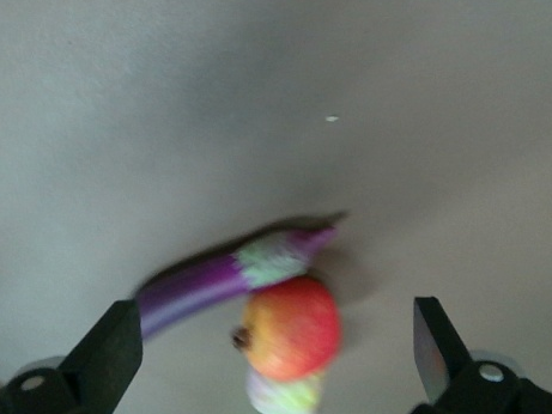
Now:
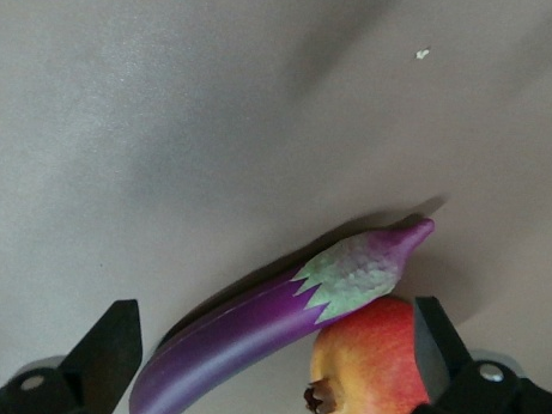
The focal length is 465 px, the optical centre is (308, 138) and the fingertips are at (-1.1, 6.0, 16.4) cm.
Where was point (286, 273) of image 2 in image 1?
[230, 252]
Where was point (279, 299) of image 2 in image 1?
[223, 270]
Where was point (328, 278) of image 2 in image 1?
[258, 259]
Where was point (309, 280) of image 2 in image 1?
[245, 259]
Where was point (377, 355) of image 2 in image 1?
[285, 315]
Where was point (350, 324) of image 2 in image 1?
[270, 292]
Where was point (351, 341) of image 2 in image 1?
[269, 304]
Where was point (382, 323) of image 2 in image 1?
[292, 294]
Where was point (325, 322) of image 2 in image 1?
[253, 289]
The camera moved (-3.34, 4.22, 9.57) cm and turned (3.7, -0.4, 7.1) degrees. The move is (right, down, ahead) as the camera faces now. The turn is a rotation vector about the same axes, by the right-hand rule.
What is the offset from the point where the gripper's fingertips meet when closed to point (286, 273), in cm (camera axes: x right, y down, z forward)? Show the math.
In image 1: (230, 252)
Lens distortion: small
With the camera's turn undone = (230, 252) rotated by (-3.7, 0.4, -7.1) degrees = (249, 293)
Disparity in x = 249 − 286 = -37 px
Pixels from centre = 249 − 308 = -59 px
Depth = (focal length × move right − pixels from centre × move ahead) ÷ disparity = (465 × (-3.34) − (-59) × 9.57) ÷ (-37) = (-1553.1 − (-564.63)) ÷ (-37) = -988.47 ÷ (-37) = 26.7 cm
Right of the camera = (x − centre x) × depth ÷ focal length = (286 − 308) × 26.7 ÷ 465 = -1.3 cm
Down from the camera = (y − centre y) × depth ÷ focal length = (273 − 138) × 26.7 ÷ 465 = 7.8 cm
Offset = (right, down, depth) − fingertips = (-1.3, 7.8, 26.7) − (-1.1, 6.0, 16.4) = (-0.2, 1.8, 10.3) cm
Would closing now pinch that exact spot? no
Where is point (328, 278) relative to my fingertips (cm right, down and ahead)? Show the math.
In image 1: (258, 259)
Lens distortion: small
With the camera's turn undone = (258, 259) rotated by (-3.7, 0.4, -7.1) degrees = (278, 297)
Disparity in x = 278 − 328 = -50 px
Pixels from centre = 278 − 308 = -30 px
Depth = (focal length × move right − pixels from centre × move ahead) ÷ disparity = (465 × (-3.34) − (-30) × 9.57) ÷ (-50) = (-1553.1 − (-287.1)) ÷ (-50) = -1266 ÷ (-50) = 25.3 cm
Right of the camera = (x − centre x) × depth ÷ focal length = (328 − 308) × 25.3 ÷ 465 = 1.1 cm
Down from the camera = (y − centre y) × depth ÷ focal length = (278 − 138) × 25.3 ÷ 465 = 7.6 cm
Offset = (right, down, depth) − fingertips = (1.1, 7.6, 25.3) − (-1.1, 6.0, 16.4) = (2.2, 1.6, 8.9) cm
Would closing now pinch that exact spot? no
